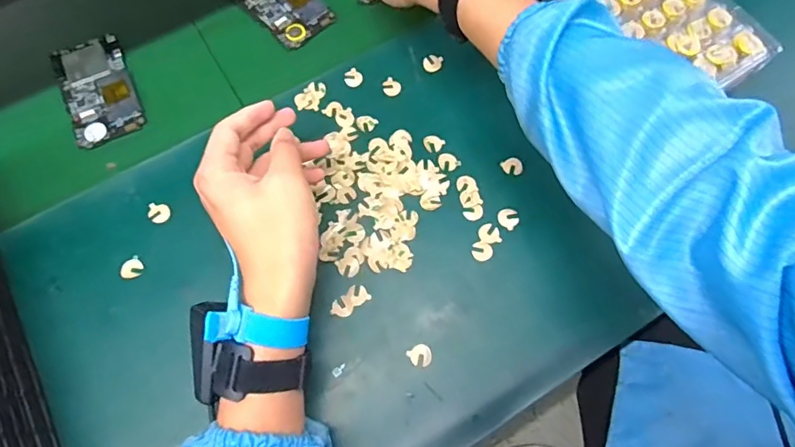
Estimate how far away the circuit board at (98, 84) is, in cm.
49.7
